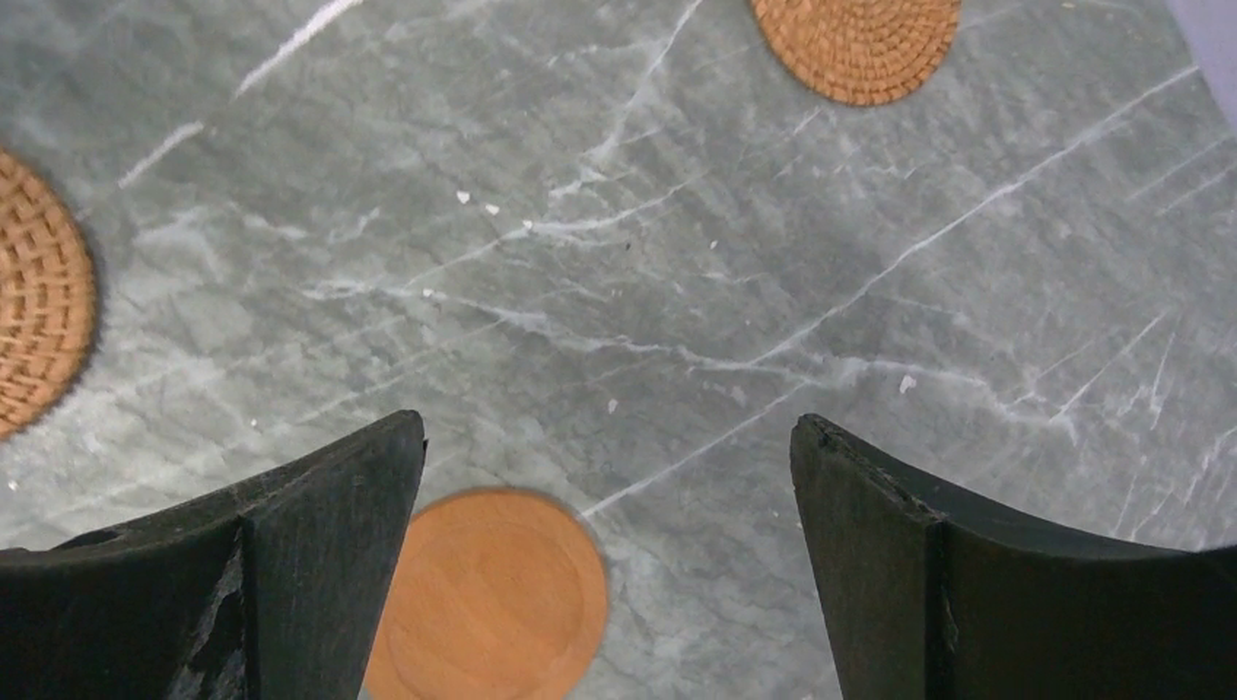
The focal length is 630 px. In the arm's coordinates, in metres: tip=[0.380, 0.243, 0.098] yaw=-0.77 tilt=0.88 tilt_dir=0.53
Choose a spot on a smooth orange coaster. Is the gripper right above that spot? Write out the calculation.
Smooth orange coaster: at (492, 626)
Going straight down, the gripper lands at: (540, 391)
Error right in the picture: about -0.019 m
Error up in the picture: about -0.084 m
Picture right, in the arm's axes = (cos(yaw), sin(yaw)) = (cos(-0.77), sin(-0.77)) = (0.718, -0.696)
Picture up, in the arm's axes = (-sin(yaw), cos(yaw)) = (0.696, 0.718)
Move = error right * picture right + error up * picture up = -0.019 * (0.718, -0.696) + (-0.084) * (0.696, 0.718) = (-0.072, -0.047) m
Target = tip + move = (0.380, 0.243) + (-0.072, -0.047) = (0.308, 0.196) m
Distance to move = sqrt((-0.072)^2 + (-0.047)^2) = 0.086 m
Lined up (within 0.02 m)? 0.086 >= 0.02, so no
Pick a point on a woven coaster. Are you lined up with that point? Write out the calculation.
Woven coaster: at (861, 47)
Going straight down, the gripper lands at: (540, 391)
Error right in the picture: about 0.134 m
Error up in the picture: about 0.141 m
Picture right, in the arm's axes = (cos(yaw), sin(yaw)) = (cos(-0.77), sin(-0.77)) = (0.718, -0.696)
Picture up, in the arm's axes = (-sin(yaw), cos(yaw)) = (0.696, 0.718)
Move = error right * picture right + error up * picture up = 0.134 * (0.718, -0.696) + 0.141 * (0.696, 0.718) = (0.194, 0.008) m
Target = tip + move = (0.380, 0.243) + (0.194, 0.008) = (0.574, 0.251) m
Distance to move = sqrt(0.194^2 + 0.008^2) = 0.194 m
Lined up (within 0.02 m)? 0.194 >= 0.02, so no
